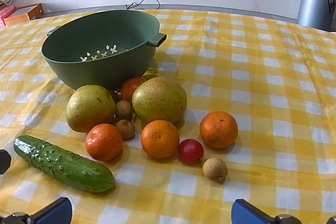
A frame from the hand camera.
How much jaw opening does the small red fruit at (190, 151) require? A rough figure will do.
About 31mm across.
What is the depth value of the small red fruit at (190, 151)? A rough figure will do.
Roughly 281mm from the viewpoint.
